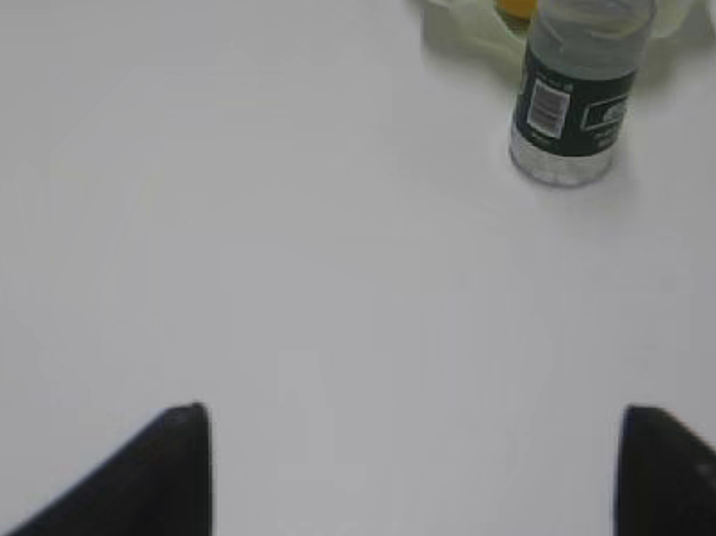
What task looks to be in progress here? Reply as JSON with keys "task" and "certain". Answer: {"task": "unclear, possibly approaching objects on the surface to pick one up", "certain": false}
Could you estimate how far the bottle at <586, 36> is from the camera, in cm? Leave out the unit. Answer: 40.7
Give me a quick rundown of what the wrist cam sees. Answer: Mostly bare white-grey surface, with a clear bottle with a dark green label standing near the top right. Behind it is part of a pale greenish container with something orange in it, cut off by the top edge. Two dark gripper fingers show at the bottom corners.
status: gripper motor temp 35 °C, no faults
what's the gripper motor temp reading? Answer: 35 °C
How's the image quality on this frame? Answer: Low-res and soft, gripper fingers blurry
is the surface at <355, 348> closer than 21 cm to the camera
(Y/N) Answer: N
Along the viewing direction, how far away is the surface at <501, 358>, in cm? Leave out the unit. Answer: 41.2
